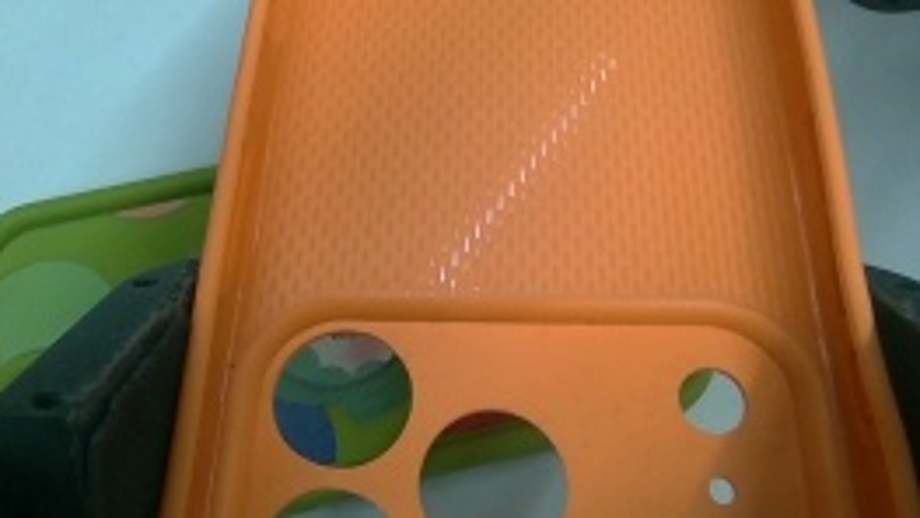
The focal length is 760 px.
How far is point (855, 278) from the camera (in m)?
0.076
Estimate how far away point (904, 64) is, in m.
0.191
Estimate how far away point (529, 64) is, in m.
0.096
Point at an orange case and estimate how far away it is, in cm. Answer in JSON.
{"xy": [533, 176], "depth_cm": 8.9}
